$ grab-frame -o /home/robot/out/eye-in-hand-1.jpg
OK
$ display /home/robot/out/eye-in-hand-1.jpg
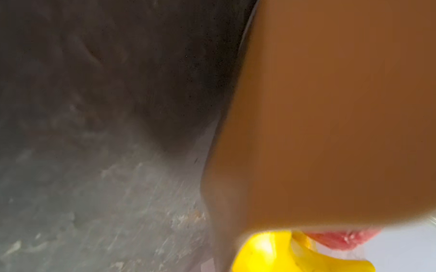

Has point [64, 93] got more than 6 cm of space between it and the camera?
yes
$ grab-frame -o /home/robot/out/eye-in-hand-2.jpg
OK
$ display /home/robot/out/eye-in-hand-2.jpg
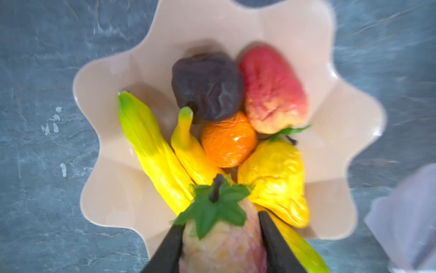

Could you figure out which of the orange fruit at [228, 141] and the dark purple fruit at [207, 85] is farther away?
the orange fruit
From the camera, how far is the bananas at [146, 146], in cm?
about 13.2 cm
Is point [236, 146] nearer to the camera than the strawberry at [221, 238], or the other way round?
the strawberry at [221, 238]
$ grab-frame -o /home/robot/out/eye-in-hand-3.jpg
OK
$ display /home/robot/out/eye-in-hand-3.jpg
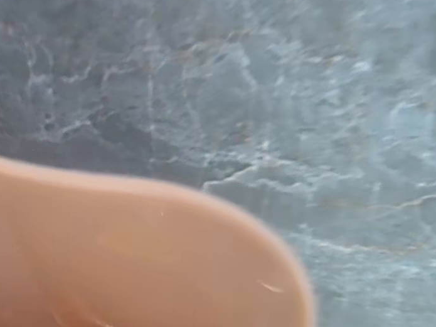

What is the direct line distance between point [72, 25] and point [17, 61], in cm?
about 1.7 cm
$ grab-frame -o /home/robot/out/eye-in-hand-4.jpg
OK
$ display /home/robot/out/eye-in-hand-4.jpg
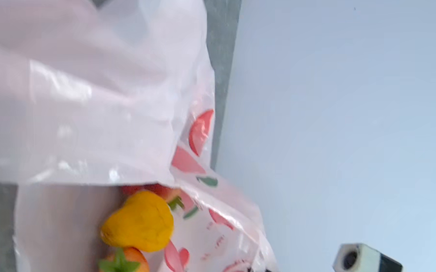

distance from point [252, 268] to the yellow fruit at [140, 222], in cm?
about 12.1 cm
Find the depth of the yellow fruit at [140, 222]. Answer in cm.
about 33.4 cm
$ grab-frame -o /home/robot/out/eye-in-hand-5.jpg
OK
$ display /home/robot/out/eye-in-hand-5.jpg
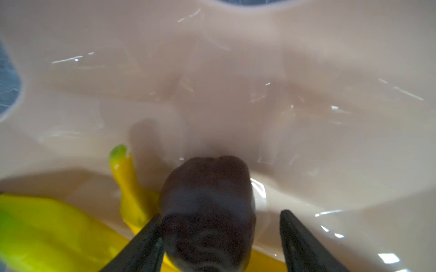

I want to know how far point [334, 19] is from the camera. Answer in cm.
about 5.3 cm
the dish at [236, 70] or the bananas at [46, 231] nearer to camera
the dish
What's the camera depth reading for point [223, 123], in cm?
about 8.5 cm
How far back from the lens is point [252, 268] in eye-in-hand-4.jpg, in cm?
about 29.3 cm
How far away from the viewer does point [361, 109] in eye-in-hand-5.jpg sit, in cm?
about 6.7 cm
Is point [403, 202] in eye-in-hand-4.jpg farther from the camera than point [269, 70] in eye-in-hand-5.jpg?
yes
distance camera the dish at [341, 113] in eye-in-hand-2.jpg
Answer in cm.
about 14.1 cm
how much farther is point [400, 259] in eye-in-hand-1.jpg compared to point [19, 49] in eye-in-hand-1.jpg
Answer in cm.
about 79.3 cm
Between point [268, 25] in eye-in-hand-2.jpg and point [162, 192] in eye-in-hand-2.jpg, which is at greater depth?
point [162, 192] in eye-in-hand-2.jpg
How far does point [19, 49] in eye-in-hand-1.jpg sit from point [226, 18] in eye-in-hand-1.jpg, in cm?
about 7.5 cm
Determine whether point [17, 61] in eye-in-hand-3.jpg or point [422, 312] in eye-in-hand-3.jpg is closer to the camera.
point [17, 61] in eye-in-hand-3.jpg
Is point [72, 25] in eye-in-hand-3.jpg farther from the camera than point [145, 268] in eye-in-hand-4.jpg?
no
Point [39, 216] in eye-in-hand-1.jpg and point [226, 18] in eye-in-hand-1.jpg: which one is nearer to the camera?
point [39, 216] in eye-in-hand-1.jpg
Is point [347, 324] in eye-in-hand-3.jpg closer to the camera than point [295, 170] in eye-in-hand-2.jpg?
no
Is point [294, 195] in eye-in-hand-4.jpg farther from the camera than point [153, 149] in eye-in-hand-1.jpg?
yes
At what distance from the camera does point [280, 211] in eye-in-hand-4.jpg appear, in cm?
about 68.6 cm
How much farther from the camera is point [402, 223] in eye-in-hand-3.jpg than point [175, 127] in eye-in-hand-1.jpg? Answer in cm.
3.9 cm
